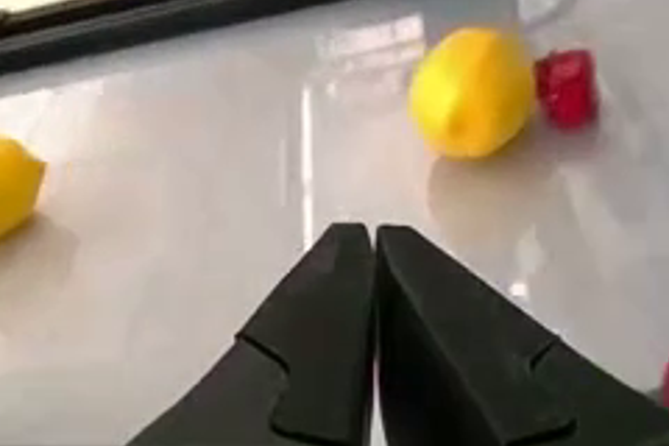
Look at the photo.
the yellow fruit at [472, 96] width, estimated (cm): 5.1
